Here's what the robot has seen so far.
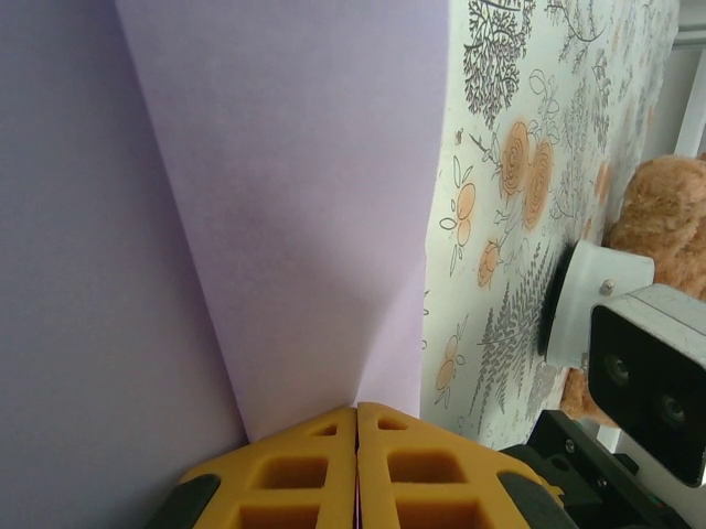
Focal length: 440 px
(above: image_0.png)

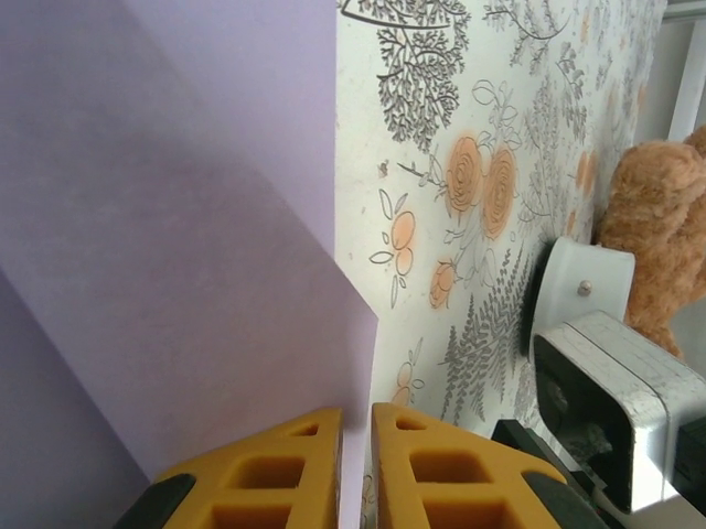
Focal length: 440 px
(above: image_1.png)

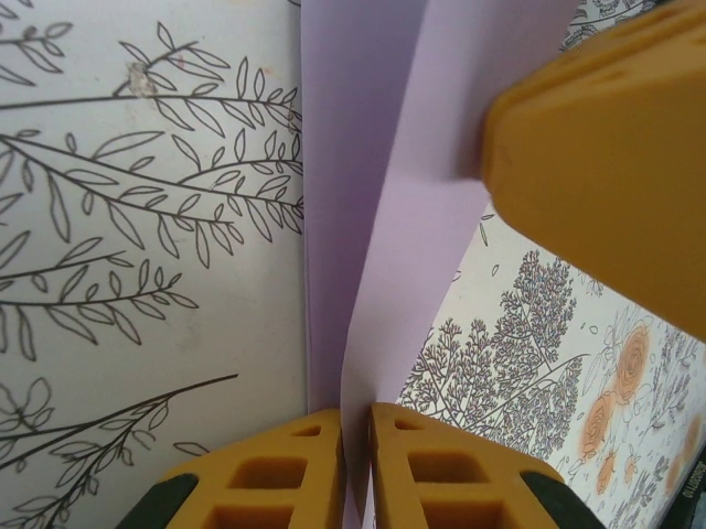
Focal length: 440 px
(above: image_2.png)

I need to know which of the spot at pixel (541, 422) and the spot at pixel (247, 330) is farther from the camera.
I think the spot at pixel (541, 422).
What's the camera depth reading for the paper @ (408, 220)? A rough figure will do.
Roughly 8 centimetres from the viewpoint.
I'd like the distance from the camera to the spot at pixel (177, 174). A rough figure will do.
Roughly 7 centimetres from the viewpoint.
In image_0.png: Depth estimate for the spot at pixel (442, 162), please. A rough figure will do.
The depth is 11 centimetres.
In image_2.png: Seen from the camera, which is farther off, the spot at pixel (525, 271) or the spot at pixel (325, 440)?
Looks like the spot at pixel (525, 271).
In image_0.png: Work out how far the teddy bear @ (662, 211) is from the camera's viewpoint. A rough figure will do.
The camera is 34 centimetres from the teddy bear @ (662, 211).
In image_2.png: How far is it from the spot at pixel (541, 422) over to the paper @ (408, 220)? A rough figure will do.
Around 12 centimetres.
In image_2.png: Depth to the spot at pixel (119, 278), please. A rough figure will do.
Roughly 6 centimetres from the viewpoint.
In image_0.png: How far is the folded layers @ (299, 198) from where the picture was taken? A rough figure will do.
7 centimetres or so.
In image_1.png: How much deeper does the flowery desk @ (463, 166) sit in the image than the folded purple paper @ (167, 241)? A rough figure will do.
About 9 centimetres further away.
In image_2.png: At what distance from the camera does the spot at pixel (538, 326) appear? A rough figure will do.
Depth: 15 centimetres.
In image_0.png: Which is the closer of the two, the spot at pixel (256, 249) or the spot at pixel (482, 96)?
Looks like the spot at pixel (256, 249).
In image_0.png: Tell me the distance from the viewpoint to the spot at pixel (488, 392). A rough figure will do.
About 20 centimetres from the camera.
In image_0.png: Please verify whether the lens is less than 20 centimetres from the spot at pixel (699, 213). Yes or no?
no
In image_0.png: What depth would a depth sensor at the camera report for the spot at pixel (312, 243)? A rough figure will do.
Around 8 centimetres.
